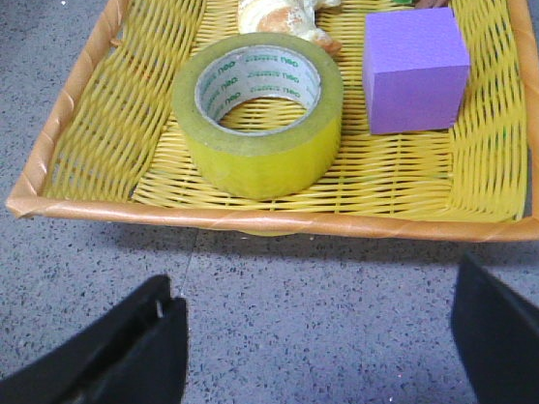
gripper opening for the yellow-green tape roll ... 10.2 cm
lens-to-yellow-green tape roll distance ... 28.4 cm
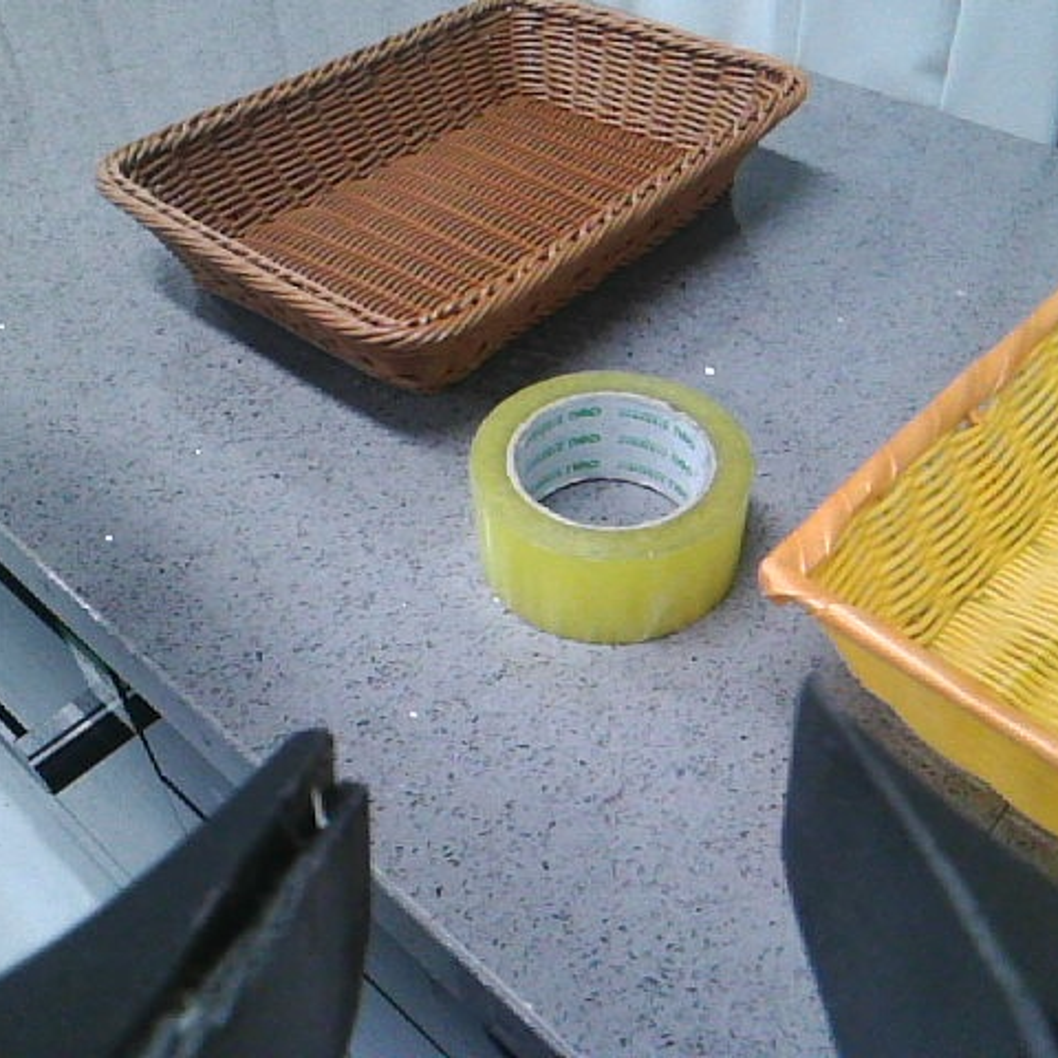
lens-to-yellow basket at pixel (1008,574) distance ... 42.5 cm
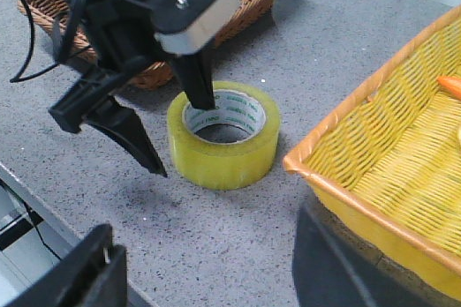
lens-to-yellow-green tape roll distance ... 39.4 cm
